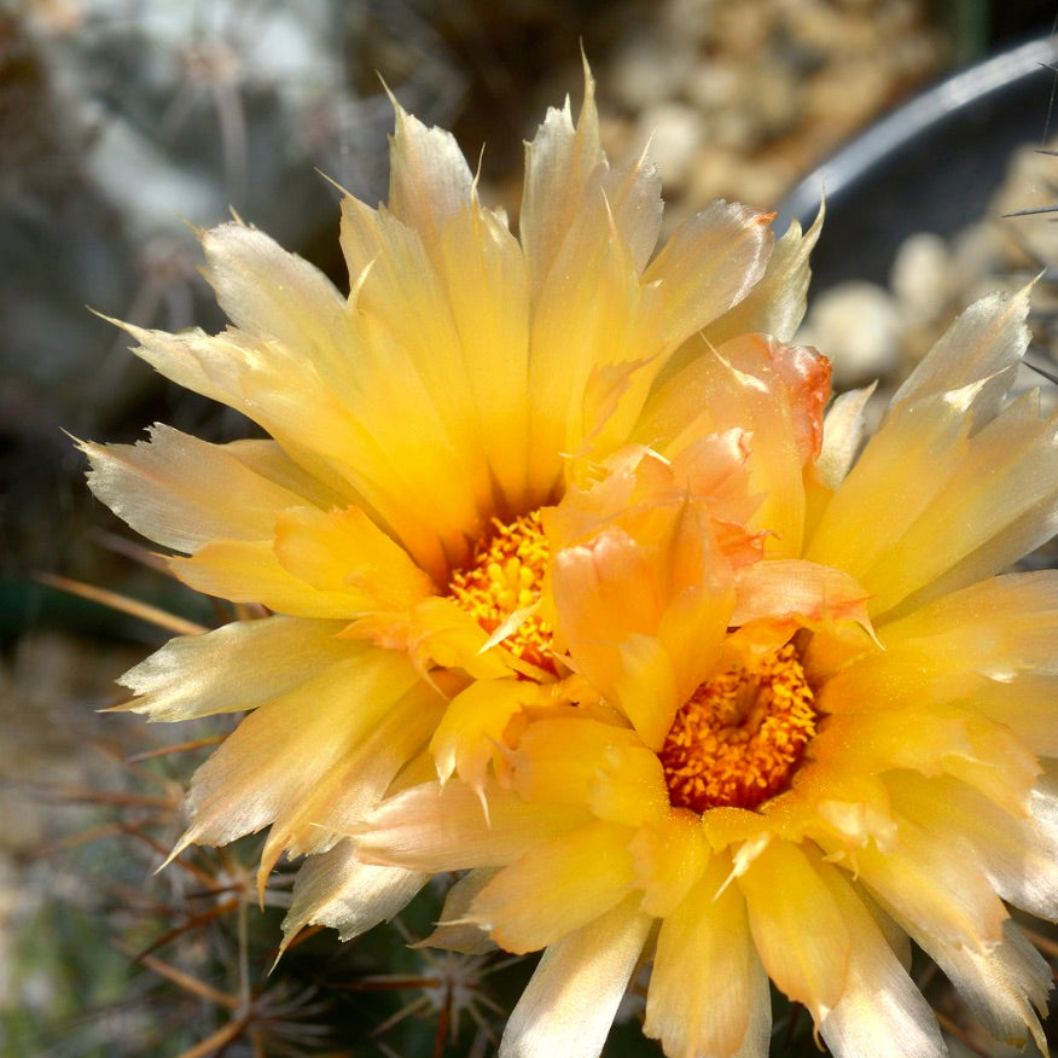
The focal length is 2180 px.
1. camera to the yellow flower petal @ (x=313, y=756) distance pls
about 14.2 cm
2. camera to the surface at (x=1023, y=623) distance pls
about 13.9 cm
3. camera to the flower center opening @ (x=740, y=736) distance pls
about 14.9 cm
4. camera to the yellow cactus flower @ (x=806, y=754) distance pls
about 14.9 cm
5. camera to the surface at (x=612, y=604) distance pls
about 13.4 cm
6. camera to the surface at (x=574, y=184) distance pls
about 14.7 cm
